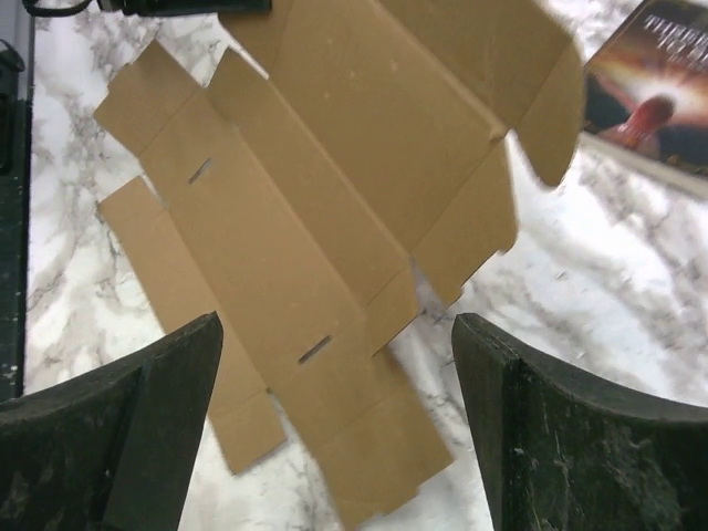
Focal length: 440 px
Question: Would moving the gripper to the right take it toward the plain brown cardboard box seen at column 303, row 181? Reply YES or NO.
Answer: NO.

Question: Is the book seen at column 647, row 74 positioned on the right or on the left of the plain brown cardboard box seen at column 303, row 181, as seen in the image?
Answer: Right.

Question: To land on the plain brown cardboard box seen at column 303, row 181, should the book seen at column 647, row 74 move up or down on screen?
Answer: Down.

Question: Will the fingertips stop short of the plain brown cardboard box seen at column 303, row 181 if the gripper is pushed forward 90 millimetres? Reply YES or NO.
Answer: YES.

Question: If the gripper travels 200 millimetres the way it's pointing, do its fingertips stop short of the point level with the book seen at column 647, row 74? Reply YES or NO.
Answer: YES.

